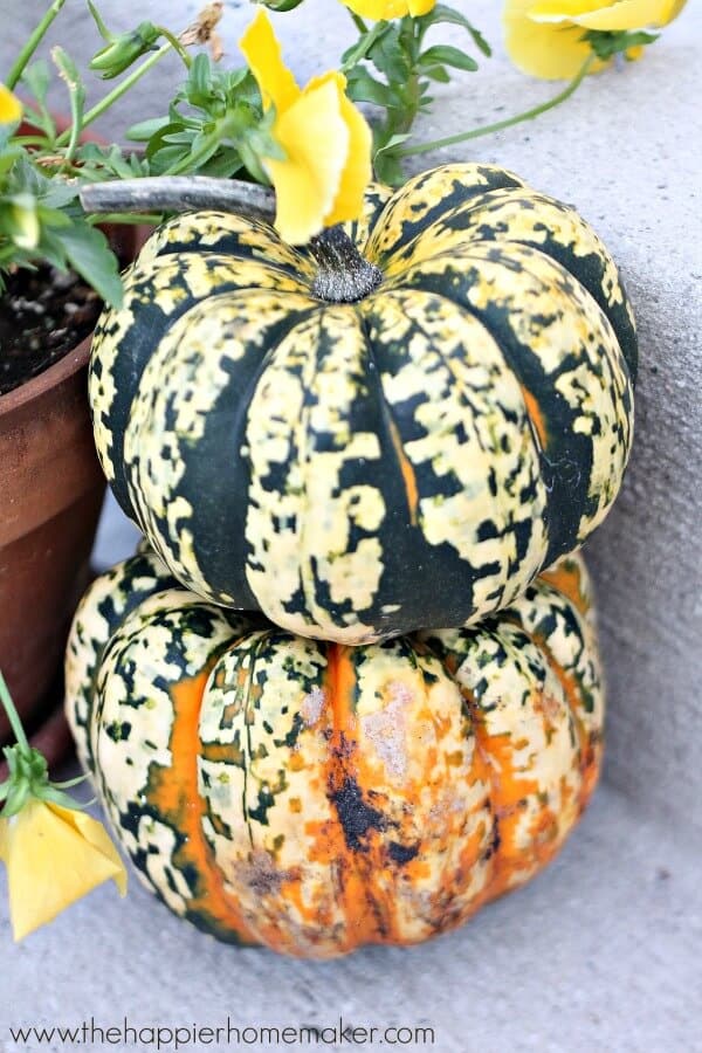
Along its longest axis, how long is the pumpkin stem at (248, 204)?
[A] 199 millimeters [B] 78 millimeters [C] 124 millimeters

B

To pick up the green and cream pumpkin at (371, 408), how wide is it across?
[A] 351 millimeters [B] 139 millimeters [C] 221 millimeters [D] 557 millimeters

B

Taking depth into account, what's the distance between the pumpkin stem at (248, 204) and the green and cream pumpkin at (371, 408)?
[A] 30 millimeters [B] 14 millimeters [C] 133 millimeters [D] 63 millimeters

D

